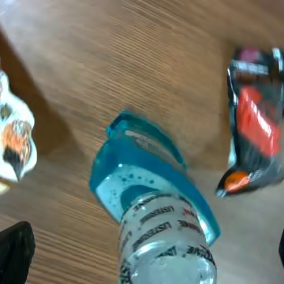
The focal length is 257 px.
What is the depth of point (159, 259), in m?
0.073
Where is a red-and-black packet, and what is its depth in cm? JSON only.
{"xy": [266, 118], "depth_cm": 21.8}
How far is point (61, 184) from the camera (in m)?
0.248
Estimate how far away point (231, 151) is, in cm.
25.0
